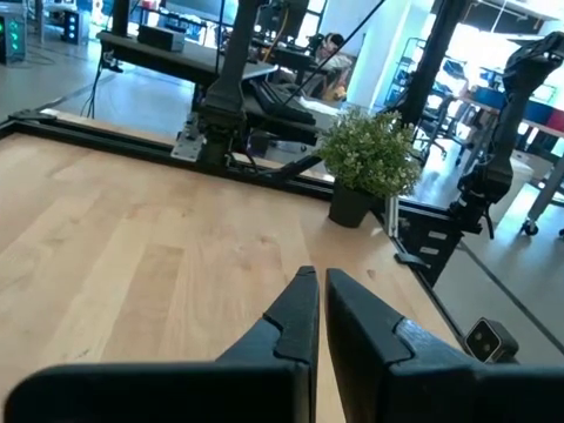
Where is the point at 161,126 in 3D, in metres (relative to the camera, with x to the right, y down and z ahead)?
(-1.077, -0.762, 3.409)

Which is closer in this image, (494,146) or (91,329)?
(91,329)

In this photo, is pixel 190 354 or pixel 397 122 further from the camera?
pixel 397 122

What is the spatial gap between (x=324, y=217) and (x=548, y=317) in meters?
2.425

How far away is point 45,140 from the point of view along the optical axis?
700 mm

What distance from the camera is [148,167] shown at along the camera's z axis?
2.370 ft

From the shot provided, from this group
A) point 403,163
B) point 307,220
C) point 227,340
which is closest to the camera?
point 227,340

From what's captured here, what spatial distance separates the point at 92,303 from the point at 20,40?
536.6 cm

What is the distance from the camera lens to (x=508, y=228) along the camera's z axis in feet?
12.437

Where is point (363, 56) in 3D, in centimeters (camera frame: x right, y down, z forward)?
(101.6, -192.3, 473.4)

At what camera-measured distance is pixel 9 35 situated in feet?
13.888

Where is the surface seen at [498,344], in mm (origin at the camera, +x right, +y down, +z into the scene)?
(254, 156, 440)

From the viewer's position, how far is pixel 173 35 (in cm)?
115.9

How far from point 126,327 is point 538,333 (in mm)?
2552

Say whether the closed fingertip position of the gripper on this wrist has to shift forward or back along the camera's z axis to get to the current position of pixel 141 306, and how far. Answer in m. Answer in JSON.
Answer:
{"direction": "forward", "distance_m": 0.293}

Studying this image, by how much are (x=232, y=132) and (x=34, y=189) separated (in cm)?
36.0

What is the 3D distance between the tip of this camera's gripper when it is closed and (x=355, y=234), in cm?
61.4

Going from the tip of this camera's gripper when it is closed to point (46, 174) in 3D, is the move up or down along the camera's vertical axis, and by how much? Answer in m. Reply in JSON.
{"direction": "up", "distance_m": 0.078}

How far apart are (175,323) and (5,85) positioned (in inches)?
164.89

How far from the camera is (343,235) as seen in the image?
0.690 m

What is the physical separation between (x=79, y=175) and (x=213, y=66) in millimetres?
646

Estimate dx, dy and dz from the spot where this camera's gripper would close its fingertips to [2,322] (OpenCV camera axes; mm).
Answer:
(-261, 79, 228)

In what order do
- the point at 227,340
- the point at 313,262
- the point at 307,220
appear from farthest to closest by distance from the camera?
the point at 307,220
the point at 313,262
the point at 227,340

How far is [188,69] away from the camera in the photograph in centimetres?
113.7

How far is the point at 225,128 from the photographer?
75.5 centimetres

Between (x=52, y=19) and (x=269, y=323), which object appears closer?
(x=269, y=323)

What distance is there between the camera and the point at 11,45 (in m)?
4.270
